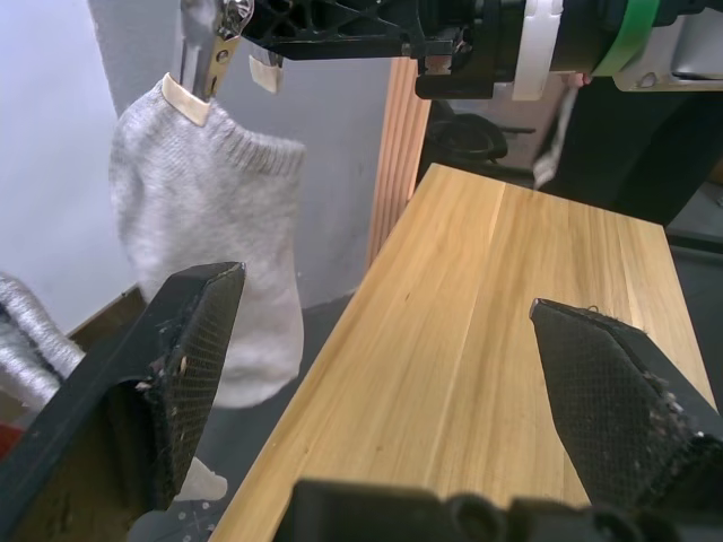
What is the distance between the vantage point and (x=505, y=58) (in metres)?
0.15

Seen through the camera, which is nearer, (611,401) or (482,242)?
(611,401)

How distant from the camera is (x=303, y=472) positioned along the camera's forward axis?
10.96 inches

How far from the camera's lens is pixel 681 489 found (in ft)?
0.20

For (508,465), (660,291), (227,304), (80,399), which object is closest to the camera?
(80,399)

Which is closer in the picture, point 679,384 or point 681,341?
point 679,384

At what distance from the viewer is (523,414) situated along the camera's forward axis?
1.006 ft

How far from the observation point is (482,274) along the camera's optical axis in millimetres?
414

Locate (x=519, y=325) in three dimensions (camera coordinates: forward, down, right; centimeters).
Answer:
(37.0, 4.6, 13.3)

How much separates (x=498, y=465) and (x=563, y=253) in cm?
24.7

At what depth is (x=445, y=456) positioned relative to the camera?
0.28 m

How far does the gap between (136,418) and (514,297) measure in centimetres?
37.4

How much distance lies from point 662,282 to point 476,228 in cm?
19.0

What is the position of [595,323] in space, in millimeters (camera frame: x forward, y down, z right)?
(83, 10, 44)

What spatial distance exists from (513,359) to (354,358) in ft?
0.40

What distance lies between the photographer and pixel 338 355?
347 mm

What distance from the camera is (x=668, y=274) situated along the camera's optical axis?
17.59 inches

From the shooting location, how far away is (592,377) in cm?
8.1

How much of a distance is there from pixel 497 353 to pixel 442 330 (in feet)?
0.15

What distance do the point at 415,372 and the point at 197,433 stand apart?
10.73 inches

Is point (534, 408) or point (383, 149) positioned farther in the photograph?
point (383, 149)

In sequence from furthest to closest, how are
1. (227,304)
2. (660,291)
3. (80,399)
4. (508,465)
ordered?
1. (660,291)
2. (508,465)
3. (227,304)
4. (80,399)

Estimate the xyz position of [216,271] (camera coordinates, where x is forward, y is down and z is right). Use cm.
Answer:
(9.0, 0.0, -2.9)
